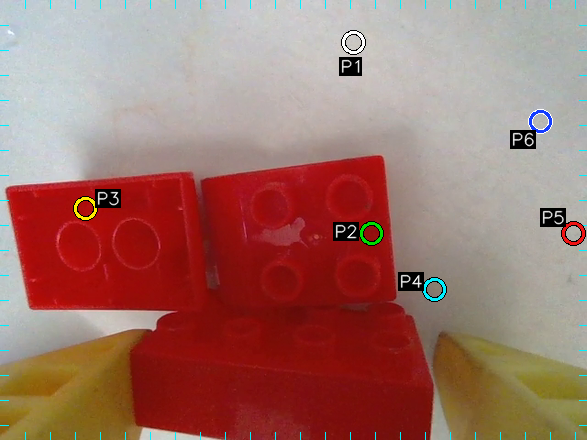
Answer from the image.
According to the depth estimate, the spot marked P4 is 9.3 cm from the camera.
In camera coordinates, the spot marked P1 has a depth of 8.7 cm.
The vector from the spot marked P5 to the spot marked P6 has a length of 2.8 cm.
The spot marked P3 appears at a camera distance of 8.5 cm.
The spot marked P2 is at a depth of 7.5 cm.
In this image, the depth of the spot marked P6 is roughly 8.2 cm.
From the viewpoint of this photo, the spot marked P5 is 8.5 cm away.
